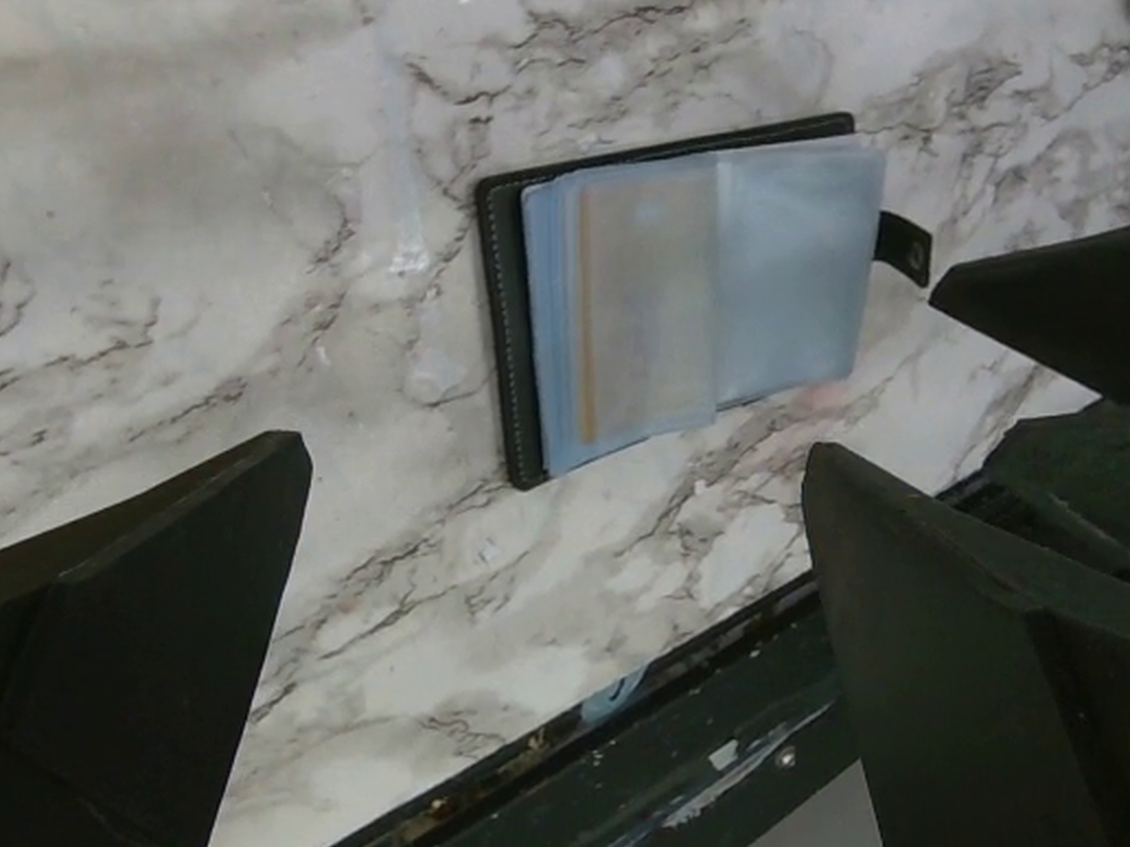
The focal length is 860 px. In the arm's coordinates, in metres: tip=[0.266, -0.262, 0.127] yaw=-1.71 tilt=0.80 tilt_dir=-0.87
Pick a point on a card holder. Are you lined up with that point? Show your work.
Card holder: pixel (898, 246)
Where the gripper would land if lowered vertically: (331, 322)
Gap right in the picture: about 0.201 m
Gap up in the picture: about 0.005 m
Picture right, in the arm's axes = (cos(yaw), sin(yaw)) = (cos(-1.71), sin(-1.71)) = (-0.139, -0.990)
Picture up, in the arm's axes = (-sin(yaw), cos(yaw)) = (0.990, -0.139)
Move = gap right * picture right + gap up * picture up = 0.201 * (-0.139, -0.990) + 0.005 * (0.990, -0.139) = (-0.023, -0.200) m
New position = tip + move = (0.266, -0.262) + (-0.023, -0.200) = (0.243, -0.462) m
Length of the move = sqrt((-0.023)^2 + (-0.200)^2) = 0.201 m
Lined up (within 0.02 m)? 0.201 >= 0.02, so no
